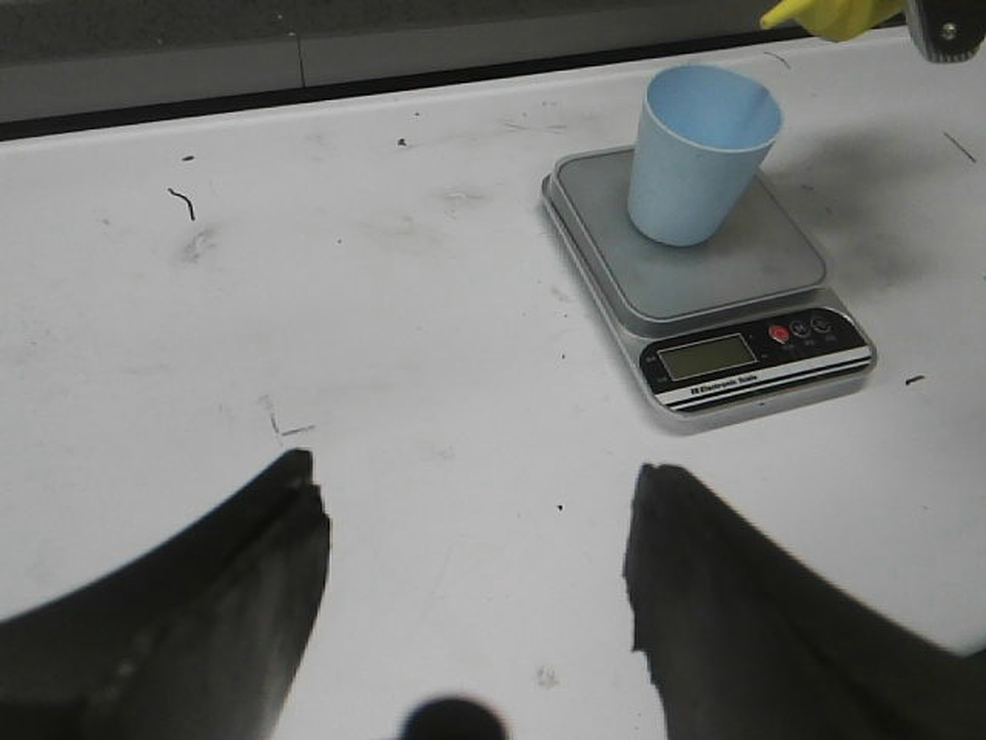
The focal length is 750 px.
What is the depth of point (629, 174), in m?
0.49
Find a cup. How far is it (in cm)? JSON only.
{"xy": [710, 119], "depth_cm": 44.4}
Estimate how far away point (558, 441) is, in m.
0.41
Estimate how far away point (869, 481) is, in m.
0.41
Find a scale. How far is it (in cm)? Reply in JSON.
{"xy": [731, 327], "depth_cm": 44.3}
